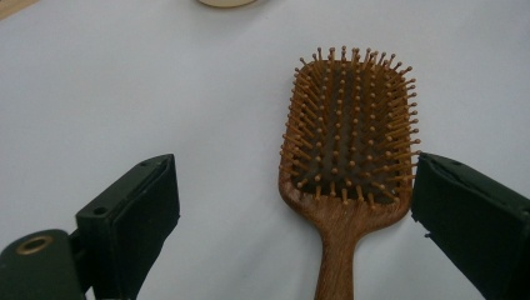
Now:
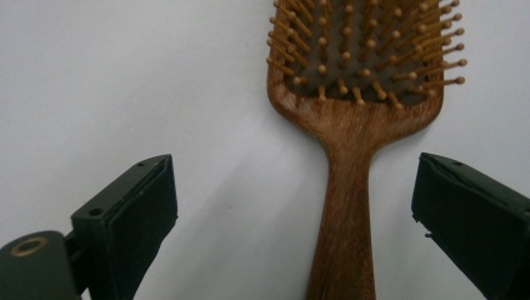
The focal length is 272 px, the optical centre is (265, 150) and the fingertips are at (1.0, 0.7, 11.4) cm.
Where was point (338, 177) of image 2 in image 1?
[329, 258]
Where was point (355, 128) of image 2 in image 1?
[343, 219]
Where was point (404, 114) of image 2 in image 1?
[380, 210]
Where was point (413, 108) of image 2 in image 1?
[387, 206]
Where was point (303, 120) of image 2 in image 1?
[304, 211]
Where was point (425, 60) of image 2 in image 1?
[398, 170]
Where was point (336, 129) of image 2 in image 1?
[329, 220]
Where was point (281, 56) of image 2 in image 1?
[289, 161]
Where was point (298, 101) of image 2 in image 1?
[301, 196]
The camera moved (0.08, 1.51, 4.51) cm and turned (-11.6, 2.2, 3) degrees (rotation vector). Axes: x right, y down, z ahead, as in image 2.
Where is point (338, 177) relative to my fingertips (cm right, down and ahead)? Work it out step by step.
In image 1: (329, 258)
Lens distortion: small
Corrected for the turn = (329, 258) rotated by (11.6, -2.2, -3) degrees = (319, 195)
Shift in x = 319 - 338 = -19 px
Pixels from centre = 319 - 265 = 54 px
Depth = (focal length · move right - pixels from centre · move ahead) / shift = (272 · 0.08 - 54 · 4.51) / (-19) = (21.76 - 243.54) / (-19) = -221.78 / (-19) = 11.7 cm
Right of the camera = (x - centre x) · depth / focal length = (338 - 265) · 11.7 / 272 = 3.1 cm
Down from the camera = (y - centre y) · depth / focal length = (177 - 150) · 11.7 / 272 = 1.2 cm
Offset = (right, down, depth) - fingertips = (3.1, 1.2, 11.7) - (1.0, 0.7, 11.4) = (2.1, 0.5, 0.3) cm
Is that point where the fingertips would close? maybe
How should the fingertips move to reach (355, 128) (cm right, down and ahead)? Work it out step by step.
In image 1: (343, 219)
Lens distortion: small
Corrected for the turn = (343, 219) rotated by (11.6, -2.2, -3) degrees = (332, 158)
Shift in y = 158 - 128 = 30 px
Pixels from centre = 158 - 150 = 8 px
Depth = (focal length · move down - pixels from centre · move ahead) / shift = (272 · 1.51 - 8 · 4.51) / 30 = (410.72 - 36.08) / 30 = 374.64 / 30 = 12.5 cm
Right of the camera = (x - centre x) · depth / focal length = (355 - 265) · 12.5 / 272 = 4.1 cm
Down from the camera = (y - centre y) · depth / focal length = (128 - 150) · 12.5 / 272 = -1.0 cm
Offset = (right, down, depth) - fingertips = (4.1, -1.0, 12.5) - (1.0, 0.7, 11.4) = (3.1, -1.7, 1.1) cm
Is that point where the fingertips would close? no
